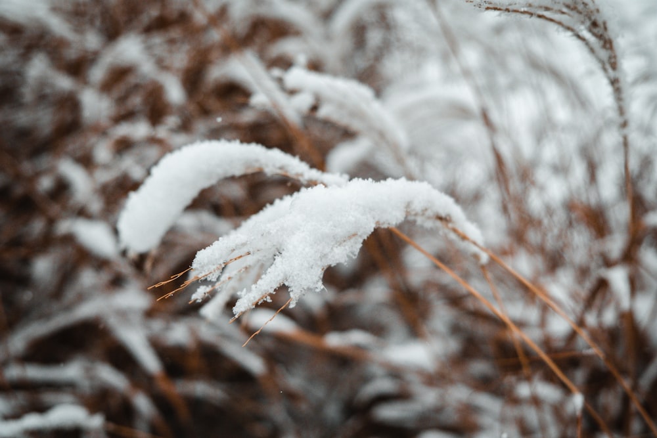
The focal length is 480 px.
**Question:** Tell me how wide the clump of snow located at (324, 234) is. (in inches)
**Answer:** 2.8

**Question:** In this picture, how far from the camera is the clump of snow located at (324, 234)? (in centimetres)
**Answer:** 33.3

